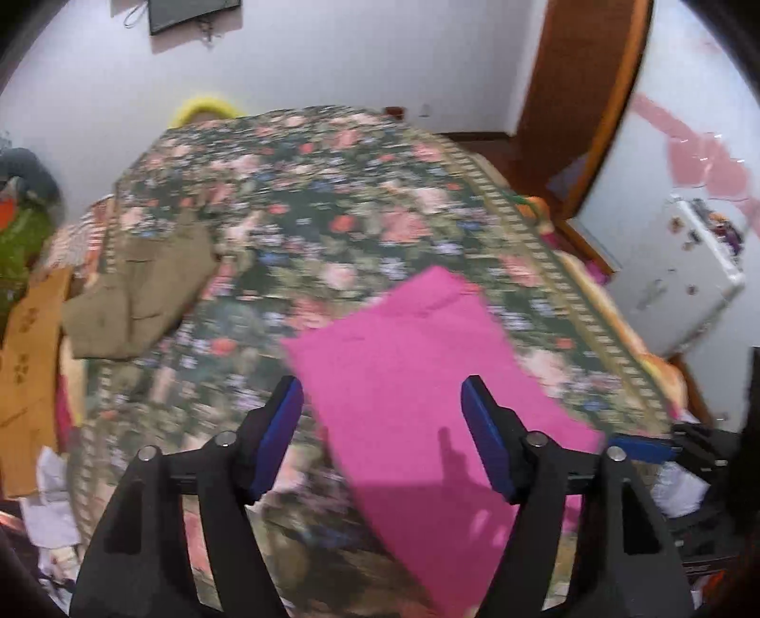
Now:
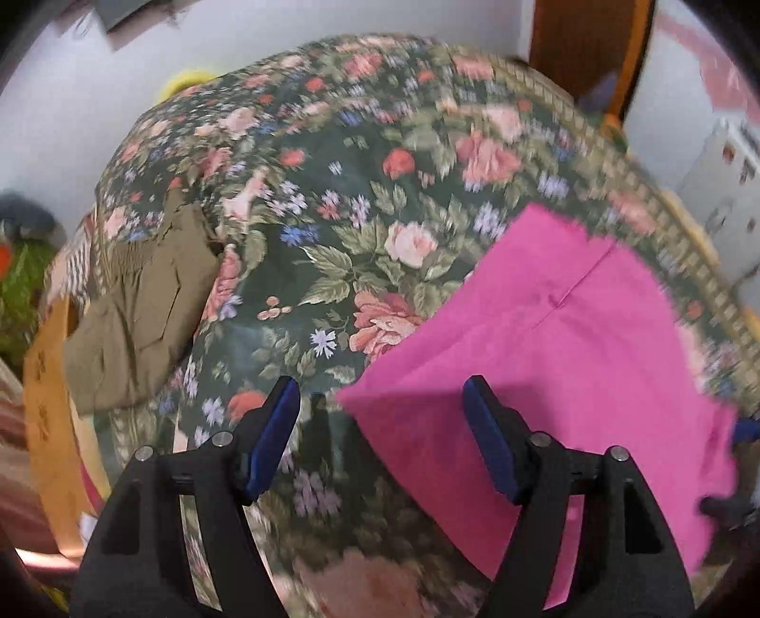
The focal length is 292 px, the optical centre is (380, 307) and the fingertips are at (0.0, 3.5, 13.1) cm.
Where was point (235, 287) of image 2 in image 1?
[227, 280]
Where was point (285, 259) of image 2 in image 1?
[261, 271]
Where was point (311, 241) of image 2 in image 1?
[278, 264]
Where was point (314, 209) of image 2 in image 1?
[284, 245]
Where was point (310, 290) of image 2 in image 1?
[272, 290]
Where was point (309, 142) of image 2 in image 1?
[290, 199]
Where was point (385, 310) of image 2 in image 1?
[315, 309]
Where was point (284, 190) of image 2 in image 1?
[268, 229]
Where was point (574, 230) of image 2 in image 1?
[456, 278]
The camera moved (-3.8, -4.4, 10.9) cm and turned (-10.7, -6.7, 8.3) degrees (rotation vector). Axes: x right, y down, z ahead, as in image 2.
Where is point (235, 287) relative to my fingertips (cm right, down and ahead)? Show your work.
In image 1: (227, 280)
Lens distortion: significant, but it mostly cancels in the depth
Corrected for the turn = (227, 280) rotated by (10.7, 6.7, -8.3) degrees = (259, 246)
Disparity in y = 246 - 287 = -41 px
Pixels from centre = 246 - 307 = -61 px
Depth = (focal length * move down - pixels from centre * move ahead) / disparity = (292 * (-4.4) - (-61) * 10.9) / (-41) = (-1284.8 - (-664.9)) / (-41) = -619.9 / (-41) = 15.1 cm
Right of the camera: about -8.3 cm
Down from the camera: about -1.1 cm
Offset = (right, down, depth) - fingertips = (-8.3, -1.1, 15.1) - (0.0, 3.5, 13.1) = (-8.3, -4.6, 2.0) cm
Between the fingers? no
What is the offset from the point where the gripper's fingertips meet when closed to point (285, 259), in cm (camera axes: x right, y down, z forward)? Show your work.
In image 1: (261, 271)
Lens distortion: small
Corrected for the turn = (261, 271) rotated by (10.7, 6.7, -8.3) degrees = (288, 232)
Disparity in y = 232 - 259 = -27 px
Pixels from centre = 232 - 307 = -75 px
Depth = (focal length * move down - pixels from centre * move ahead) / disparity = (292 * (-4.4) - (-75) * 10.9) / (-27) = (-1284.8 - (-817.5)) / (-27) = -467.3 / (-27) = 17.3 cm
Right of the camera: about -5.9 cm
Down from the camera: about -2.9 cm
Offset = (right, down, depth) - fingertips = (-5.9, -2.9, 17.3) - (0.0, 3.5, 13.1) = (-5.9, -6.4, 4.2) cm
Between the fingers? no
